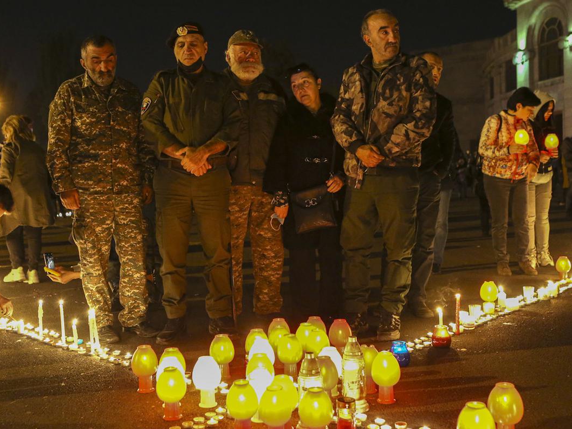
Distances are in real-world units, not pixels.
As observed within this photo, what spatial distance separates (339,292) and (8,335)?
2.82m

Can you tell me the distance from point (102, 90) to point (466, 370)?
3402mm

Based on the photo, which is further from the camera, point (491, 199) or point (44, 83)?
point (44, 83)

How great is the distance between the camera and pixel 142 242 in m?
5.65

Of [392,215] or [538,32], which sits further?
[538,32]

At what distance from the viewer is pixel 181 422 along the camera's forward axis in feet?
12.0

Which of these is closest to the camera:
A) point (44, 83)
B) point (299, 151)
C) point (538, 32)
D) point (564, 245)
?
point (299, 151)

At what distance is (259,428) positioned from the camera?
3567 millimetres

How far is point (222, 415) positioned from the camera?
12.2 ft

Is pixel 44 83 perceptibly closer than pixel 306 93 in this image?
No

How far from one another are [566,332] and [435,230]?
145cm

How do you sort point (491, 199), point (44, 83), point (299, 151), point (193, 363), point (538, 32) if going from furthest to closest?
point (44, 83)
point (538, 32)
point (491, 199)
point (299, 151)
point (193, 363)

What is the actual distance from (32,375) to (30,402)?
1.89 feet

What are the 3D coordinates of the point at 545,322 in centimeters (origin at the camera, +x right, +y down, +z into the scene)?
(209, 87, 568)

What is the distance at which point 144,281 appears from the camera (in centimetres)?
564

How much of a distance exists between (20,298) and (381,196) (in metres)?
4.27

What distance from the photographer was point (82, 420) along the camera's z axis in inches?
147

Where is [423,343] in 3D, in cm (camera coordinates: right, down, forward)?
(100, 93, 507)

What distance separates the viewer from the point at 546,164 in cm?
800

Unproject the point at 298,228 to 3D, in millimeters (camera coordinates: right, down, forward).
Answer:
(105, 114, 5760)

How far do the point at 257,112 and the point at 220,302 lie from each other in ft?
5.27

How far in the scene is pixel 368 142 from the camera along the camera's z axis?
5346 millimetres

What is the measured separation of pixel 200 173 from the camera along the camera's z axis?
5.30 metres
